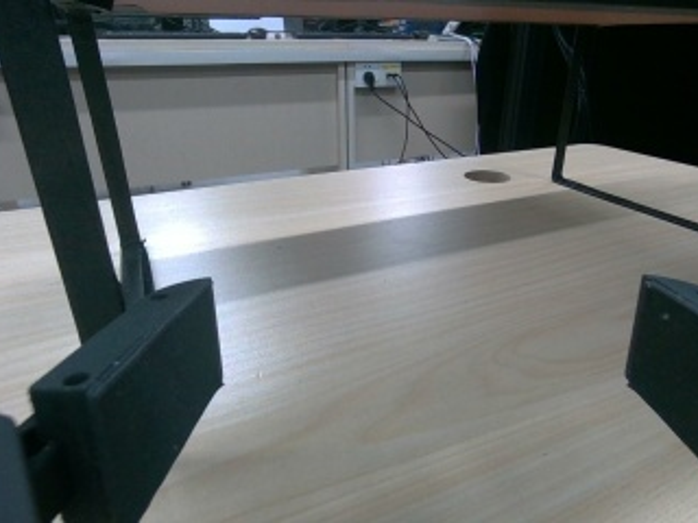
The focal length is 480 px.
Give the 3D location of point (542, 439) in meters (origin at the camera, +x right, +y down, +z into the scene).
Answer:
(0.087, 0.080, 0.207)

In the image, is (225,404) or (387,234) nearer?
(225,404)

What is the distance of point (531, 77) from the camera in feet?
4.641

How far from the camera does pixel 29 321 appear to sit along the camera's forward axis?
0.991ft

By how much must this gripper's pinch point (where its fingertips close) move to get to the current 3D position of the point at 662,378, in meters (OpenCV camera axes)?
(0.043, 0.015, -0.025)

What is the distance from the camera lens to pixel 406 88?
159.6 centimetres

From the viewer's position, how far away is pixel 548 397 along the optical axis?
231mm

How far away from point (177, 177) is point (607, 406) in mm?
1348

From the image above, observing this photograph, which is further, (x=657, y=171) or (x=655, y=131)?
(x=655, y=131)

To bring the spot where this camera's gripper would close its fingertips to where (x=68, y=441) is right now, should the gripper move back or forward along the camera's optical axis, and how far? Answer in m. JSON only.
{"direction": "back", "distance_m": 0.048}

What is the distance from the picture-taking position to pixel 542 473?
0.190 m

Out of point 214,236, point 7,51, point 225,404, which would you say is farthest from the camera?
point 214,236

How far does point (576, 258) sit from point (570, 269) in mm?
23

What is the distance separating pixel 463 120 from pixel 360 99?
444 millimetres

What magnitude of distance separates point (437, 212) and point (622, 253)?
175 mm

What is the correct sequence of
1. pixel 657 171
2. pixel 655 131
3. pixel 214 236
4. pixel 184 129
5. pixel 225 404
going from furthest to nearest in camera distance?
pixel 184 129 → pixel 655 131 → pixel 657 171 → pixel 214 236 → pixel 225 404

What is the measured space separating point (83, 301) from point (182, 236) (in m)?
0.229

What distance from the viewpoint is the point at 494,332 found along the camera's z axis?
0.932 ft

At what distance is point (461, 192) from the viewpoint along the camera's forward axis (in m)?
0.536

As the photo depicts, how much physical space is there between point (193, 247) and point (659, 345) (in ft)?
1.202

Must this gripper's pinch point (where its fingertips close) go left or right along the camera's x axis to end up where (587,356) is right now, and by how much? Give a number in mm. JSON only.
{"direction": "right", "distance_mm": 118}

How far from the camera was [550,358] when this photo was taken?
259 millimetres

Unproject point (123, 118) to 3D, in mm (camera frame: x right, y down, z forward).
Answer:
(-583, -372, 1275)

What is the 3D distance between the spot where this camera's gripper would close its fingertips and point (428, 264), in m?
0.259

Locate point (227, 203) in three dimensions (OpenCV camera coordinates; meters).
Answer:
(-0.123, -0.060, 0.499)

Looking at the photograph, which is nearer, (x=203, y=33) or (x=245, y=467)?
(x=245, y=467)

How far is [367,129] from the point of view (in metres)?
1.589
